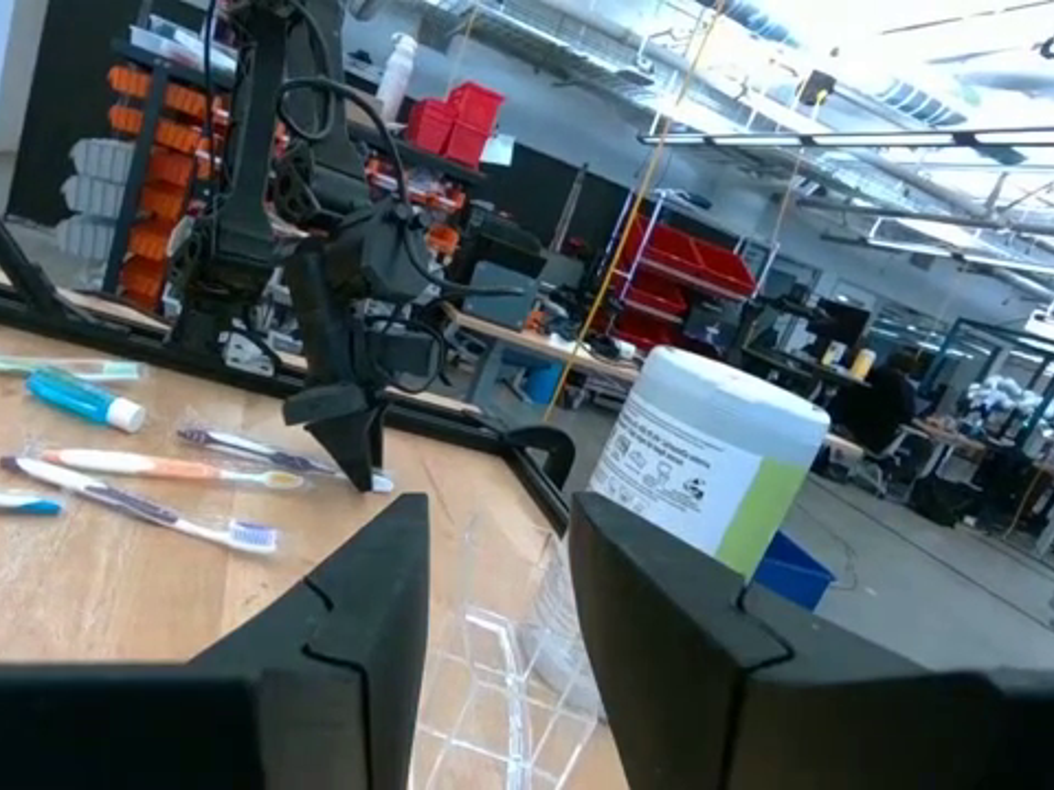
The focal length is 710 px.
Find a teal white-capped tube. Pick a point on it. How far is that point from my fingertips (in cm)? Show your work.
Where the fingertips would meet: pixel (498, 518), depth ≈ 10.9 cm
Teal white-capped tube: pixel (82, 398), depth ≈ 54.9 cm
Ahead = object depth − fingertip depth = 54.9 − 10.9 = 44.0 cm
Right of the fingertips ≈ -28.1 cm
Down from the fingertips ≈ -1.8 cm
Straight-line distance = √(ahead² + right² + down²) = √(44.0² + (-28.1)² + (-1.8)²) = 52.2 cm
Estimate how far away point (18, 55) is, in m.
4.071
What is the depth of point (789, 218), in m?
5.136
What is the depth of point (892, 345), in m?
5.066
